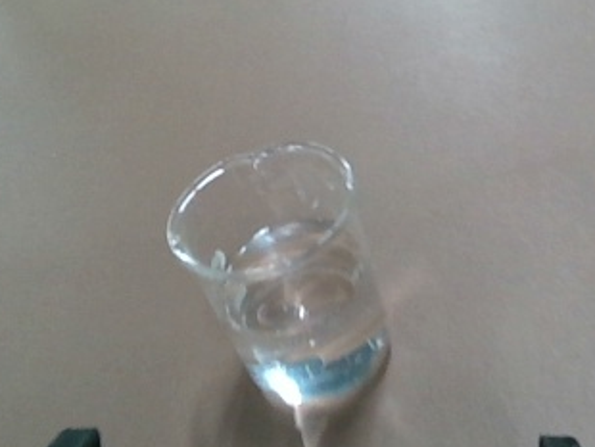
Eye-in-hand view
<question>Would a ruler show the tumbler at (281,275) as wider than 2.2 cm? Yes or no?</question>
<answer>Yes</answer>
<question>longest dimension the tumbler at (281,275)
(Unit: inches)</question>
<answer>About 2.9 in.</answer>
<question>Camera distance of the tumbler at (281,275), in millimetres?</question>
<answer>Somewhere near 184 mm.</answer>
